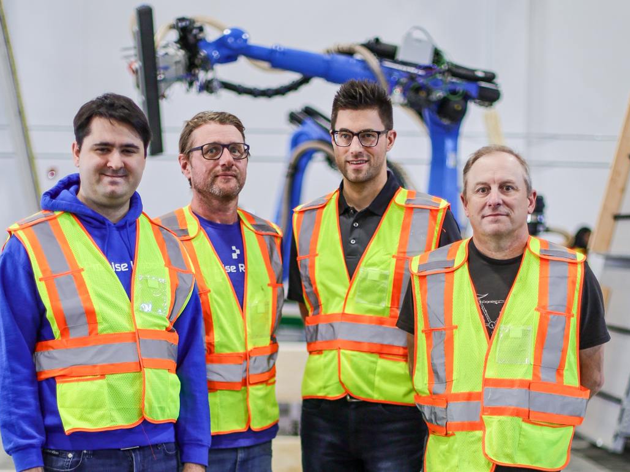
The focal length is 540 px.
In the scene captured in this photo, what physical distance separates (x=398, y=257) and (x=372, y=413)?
61 cm

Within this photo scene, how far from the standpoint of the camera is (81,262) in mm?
1577

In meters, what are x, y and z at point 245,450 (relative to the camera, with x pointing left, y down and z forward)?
(0.26, 0.82, 2.07)

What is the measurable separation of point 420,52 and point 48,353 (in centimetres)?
403

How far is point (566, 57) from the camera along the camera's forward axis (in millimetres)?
11837

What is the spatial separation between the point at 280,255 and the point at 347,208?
1.20 ft

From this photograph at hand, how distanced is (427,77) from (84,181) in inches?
146

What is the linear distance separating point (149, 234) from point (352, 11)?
10.6 metres

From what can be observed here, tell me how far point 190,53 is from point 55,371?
132 inches

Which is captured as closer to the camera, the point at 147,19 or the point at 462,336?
the point at 462,336

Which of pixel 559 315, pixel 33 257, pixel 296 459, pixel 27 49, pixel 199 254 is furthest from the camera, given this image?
pixel 27 49

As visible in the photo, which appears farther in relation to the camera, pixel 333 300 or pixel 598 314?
pixel 333 300

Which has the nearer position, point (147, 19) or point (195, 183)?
point (195, 183)

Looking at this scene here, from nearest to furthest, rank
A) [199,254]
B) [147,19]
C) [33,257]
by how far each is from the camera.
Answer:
[33,257], [199,254], [147,19]

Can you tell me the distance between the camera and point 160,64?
4.03 m

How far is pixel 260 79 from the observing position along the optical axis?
36.9 ft

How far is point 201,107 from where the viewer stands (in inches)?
434

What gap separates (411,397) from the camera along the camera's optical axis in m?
2.09

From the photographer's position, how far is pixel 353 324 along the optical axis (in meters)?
2.14

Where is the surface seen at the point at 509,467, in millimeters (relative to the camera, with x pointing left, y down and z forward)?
(-616, 736, 1745)

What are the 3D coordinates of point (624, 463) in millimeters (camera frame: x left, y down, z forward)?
(-2496, 1839, 4452)

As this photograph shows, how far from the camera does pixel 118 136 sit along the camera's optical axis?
1.64m

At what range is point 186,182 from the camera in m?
10.6
